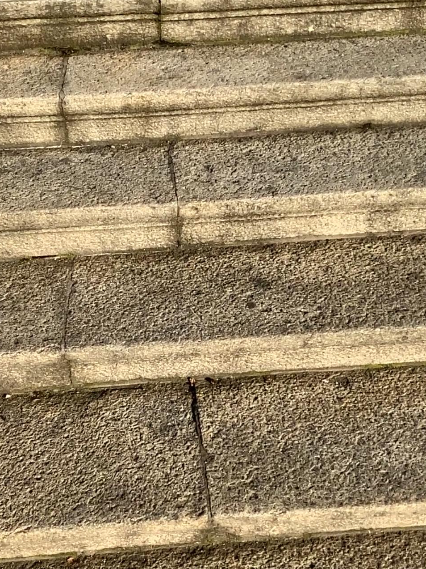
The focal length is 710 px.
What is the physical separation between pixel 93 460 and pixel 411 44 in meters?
1.42

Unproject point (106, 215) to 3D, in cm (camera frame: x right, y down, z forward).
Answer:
(-24, -15, 158)

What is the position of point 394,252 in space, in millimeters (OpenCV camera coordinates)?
(415, -71, 1654)

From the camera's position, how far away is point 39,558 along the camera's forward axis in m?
1.21

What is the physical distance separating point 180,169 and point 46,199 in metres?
0.33

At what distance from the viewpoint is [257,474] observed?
1288 millimetres

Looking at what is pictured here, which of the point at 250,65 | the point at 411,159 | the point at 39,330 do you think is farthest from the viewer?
the point at 250,65

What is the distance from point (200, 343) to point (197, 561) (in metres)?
0.41

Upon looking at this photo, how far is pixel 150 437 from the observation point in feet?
4.47

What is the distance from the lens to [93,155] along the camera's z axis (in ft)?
5.81

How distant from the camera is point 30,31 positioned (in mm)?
1935

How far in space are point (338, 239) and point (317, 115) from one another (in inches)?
13.0

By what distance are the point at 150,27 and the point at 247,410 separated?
1.10 metres

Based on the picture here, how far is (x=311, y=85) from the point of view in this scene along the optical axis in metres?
1.80

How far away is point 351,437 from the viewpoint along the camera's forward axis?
1367mm

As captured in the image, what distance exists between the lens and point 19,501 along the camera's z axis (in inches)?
48.0

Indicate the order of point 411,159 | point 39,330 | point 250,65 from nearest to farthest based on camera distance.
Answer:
1. point 39,330
2. point 411,159
3. point 250,65

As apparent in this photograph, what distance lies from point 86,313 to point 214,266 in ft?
1.05

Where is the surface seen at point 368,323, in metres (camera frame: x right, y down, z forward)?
(0.31, 0.08, 1.44)

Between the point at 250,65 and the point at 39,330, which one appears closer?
the point at 39,330

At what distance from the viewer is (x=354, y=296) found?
151 cm

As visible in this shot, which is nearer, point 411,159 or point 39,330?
point 39,330
